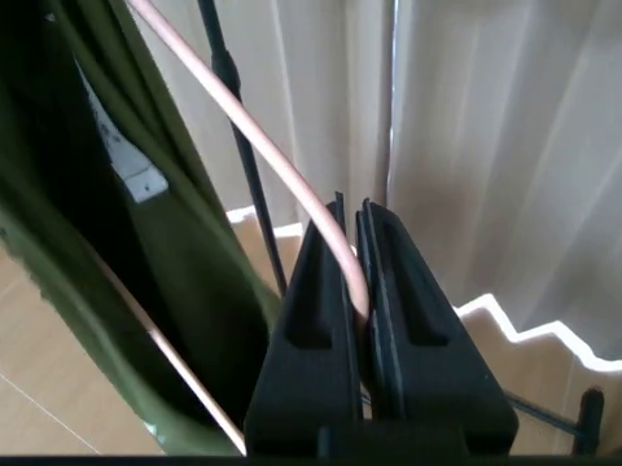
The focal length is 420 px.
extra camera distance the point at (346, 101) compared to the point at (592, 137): 11.2 cm
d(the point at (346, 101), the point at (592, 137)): 35.6 cm
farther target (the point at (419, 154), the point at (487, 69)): the point at (419, 154)
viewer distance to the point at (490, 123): 60.5 cm
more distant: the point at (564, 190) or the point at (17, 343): the point at (17, 343)
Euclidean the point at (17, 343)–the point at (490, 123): 143.9 cm
